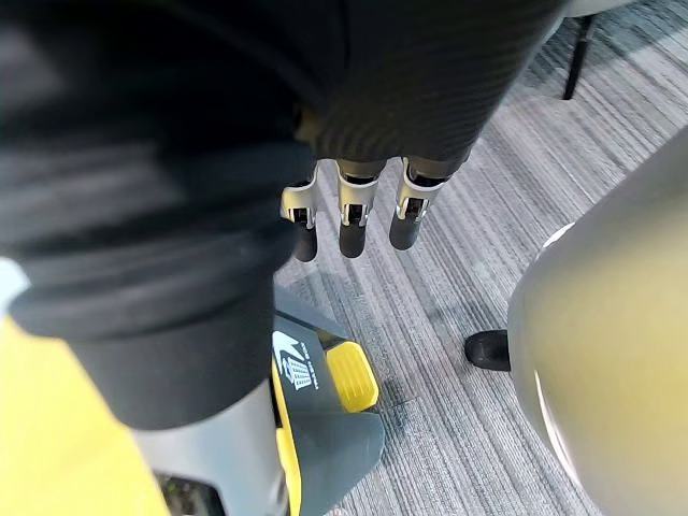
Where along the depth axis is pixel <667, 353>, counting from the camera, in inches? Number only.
4.6
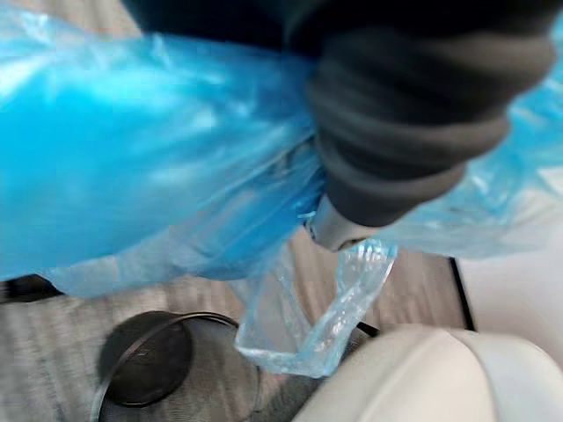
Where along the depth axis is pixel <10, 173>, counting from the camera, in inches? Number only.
2.1
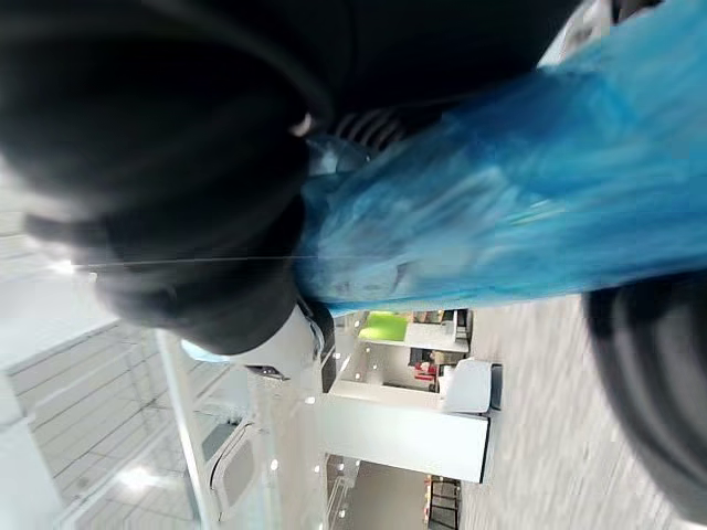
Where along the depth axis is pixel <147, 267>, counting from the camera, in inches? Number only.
2.1
